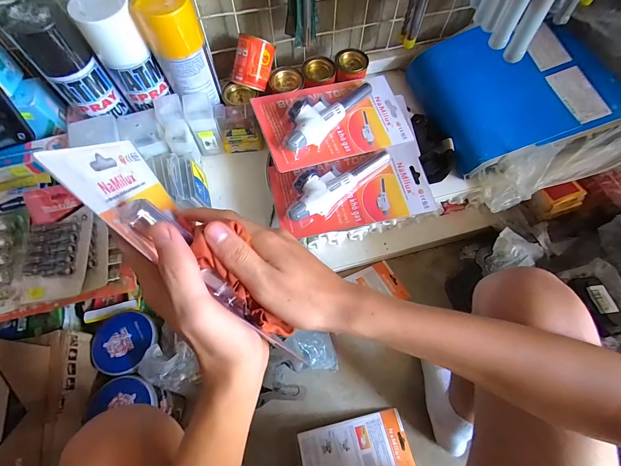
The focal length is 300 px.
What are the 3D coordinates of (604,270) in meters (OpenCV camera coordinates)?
(0.567, 0.072, 0.584)

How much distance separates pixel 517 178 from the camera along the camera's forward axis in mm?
456

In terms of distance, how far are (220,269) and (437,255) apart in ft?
2.333

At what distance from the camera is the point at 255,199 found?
0.471 m

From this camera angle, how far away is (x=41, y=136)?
0.423 meters

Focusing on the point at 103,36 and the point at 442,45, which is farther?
the point at 442,45

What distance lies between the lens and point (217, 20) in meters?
0.459

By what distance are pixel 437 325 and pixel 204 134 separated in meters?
0.403

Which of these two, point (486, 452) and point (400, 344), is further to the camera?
point (486, 452)

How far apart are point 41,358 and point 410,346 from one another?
1.932 feet

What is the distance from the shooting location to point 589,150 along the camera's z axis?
0.483 meters

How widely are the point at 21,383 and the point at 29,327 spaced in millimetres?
184

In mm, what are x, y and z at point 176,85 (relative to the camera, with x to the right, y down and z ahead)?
(-187, -205, 423)

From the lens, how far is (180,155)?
1.425 feet

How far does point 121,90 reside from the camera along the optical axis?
413 mm

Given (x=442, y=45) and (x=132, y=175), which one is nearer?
(x=132, y=175)

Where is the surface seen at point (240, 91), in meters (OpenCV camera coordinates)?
(-0.111, -0.224, 0.480)

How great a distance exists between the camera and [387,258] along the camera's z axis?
82.6 cm

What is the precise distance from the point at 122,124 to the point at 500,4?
498mm

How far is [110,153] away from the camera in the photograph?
0.231m

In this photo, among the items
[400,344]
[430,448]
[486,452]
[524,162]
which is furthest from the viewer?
[430,448]

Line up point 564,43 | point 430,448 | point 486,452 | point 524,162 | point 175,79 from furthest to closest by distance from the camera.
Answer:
point 430,448 → point 564,43 → point 524,162 → point 175,79 → point 486,452

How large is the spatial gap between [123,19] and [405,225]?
660 mm
